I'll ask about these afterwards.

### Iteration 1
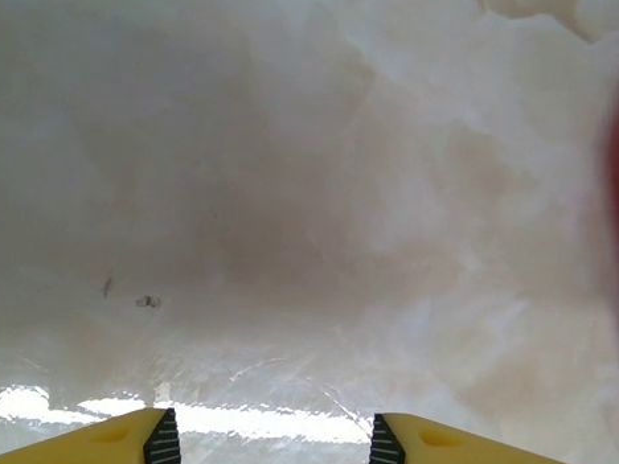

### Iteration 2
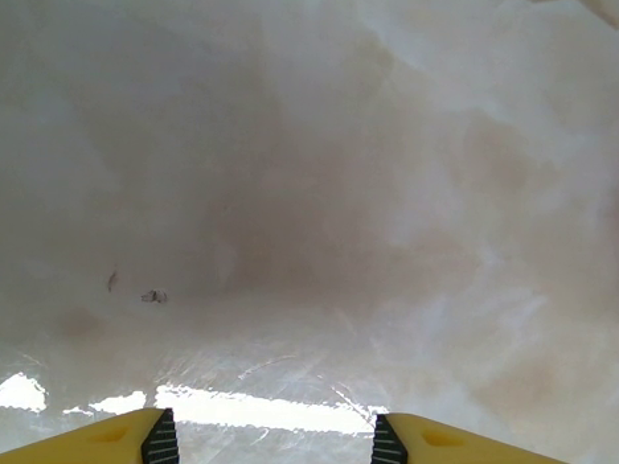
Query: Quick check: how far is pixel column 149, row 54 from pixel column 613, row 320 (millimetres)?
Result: Around 147 mm.
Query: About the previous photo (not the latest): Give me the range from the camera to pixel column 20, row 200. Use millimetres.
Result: 107 mm, roughly.
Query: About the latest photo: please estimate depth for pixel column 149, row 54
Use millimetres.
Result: Roughly 106 mm.
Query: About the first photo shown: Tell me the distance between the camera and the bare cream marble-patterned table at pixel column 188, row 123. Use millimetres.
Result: 116 mm from the camera.
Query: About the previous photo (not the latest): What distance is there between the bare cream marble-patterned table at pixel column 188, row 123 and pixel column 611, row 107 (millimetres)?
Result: Looks like 118 mm.
